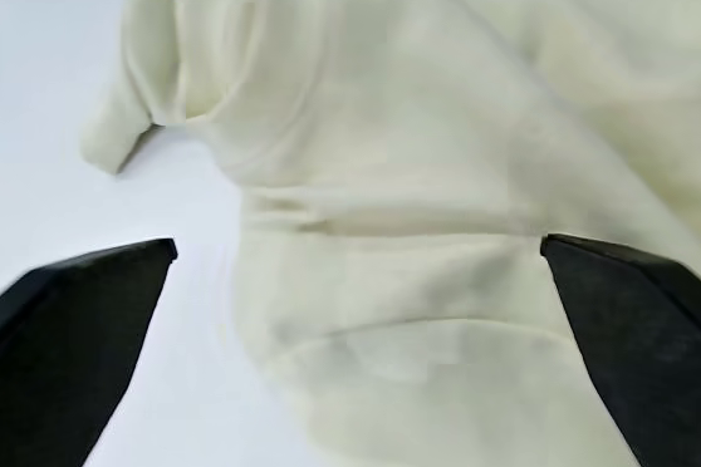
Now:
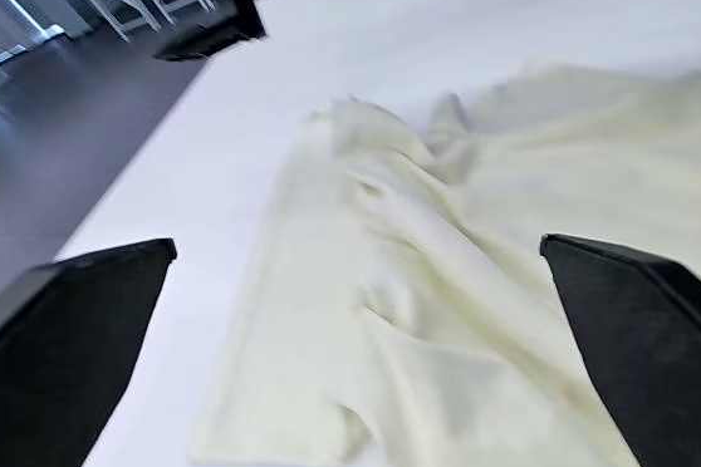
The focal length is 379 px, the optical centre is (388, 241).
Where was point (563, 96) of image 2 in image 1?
out of view
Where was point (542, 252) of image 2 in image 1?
on the gripper
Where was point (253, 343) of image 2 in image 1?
hidden
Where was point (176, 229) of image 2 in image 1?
out of view
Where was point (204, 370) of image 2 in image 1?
hidden
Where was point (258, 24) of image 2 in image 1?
out of view
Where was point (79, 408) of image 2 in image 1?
on the gripper
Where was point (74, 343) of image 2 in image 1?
on the gripper
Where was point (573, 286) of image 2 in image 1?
on the gripper
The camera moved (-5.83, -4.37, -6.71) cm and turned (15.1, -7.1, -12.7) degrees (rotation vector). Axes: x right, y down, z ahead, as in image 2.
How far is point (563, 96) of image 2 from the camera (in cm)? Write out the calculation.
Same point in image 1: out of view, so can't triangulate
Estimated depth ≈ 35.0 cm
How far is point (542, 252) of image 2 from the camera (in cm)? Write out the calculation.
Same point in image 1: it moves with the camera, so can't triangulate
Estimated depth ≈ 10.0 cm
